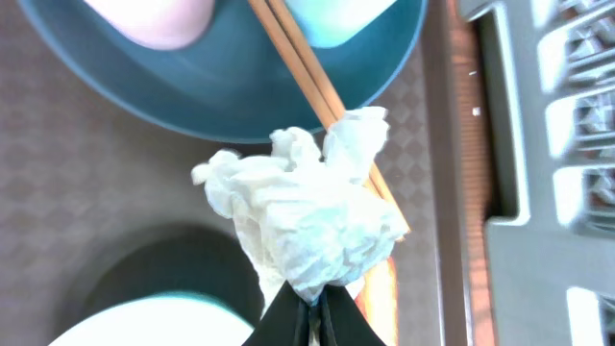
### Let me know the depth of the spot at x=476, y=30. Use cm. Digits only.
23.8

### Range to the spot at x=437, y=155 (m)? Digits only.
0.227

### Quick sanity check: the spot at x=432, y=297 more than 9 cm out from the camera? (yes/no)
yes

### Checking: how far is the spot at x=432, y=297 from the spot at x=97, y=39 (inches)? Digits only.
10.2

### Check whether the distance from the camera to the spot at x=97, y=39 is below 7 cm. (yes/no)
no

